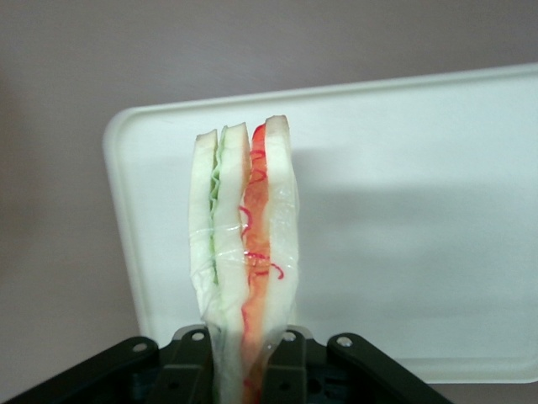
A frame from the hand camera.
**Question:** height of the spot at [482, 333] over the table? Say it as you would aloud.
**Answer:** zero centimetres

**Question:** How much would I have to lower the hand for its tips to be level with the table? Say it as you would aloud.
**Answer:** thirteen centimetres

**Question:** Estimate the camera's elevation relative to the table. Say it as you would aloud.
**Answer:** twenty-eight centimetres

